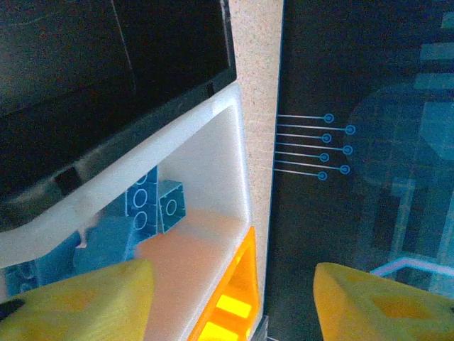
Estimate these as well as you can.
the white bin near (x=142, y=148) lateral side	left
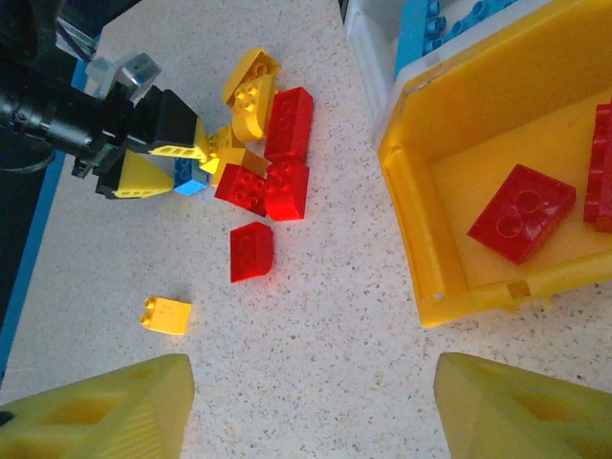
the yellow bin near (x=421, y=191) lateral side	right
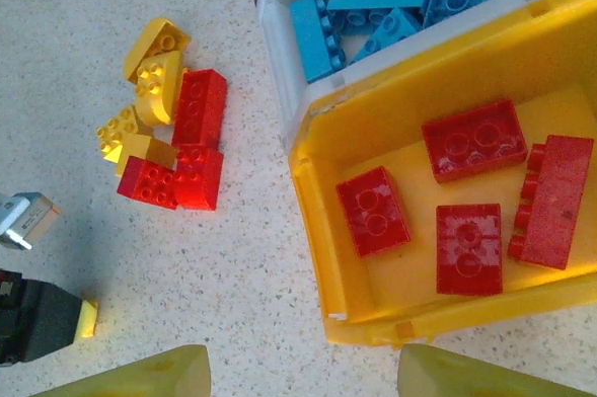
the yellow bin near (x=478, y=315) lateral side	right
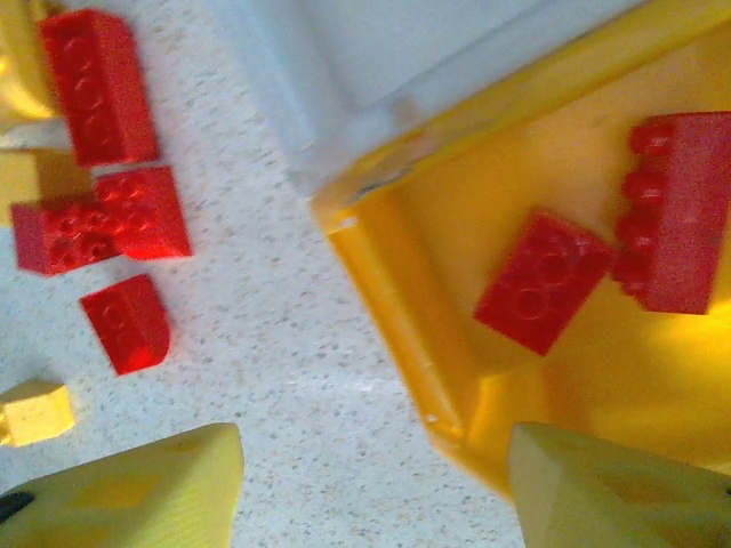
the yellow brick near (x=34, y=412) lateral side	left
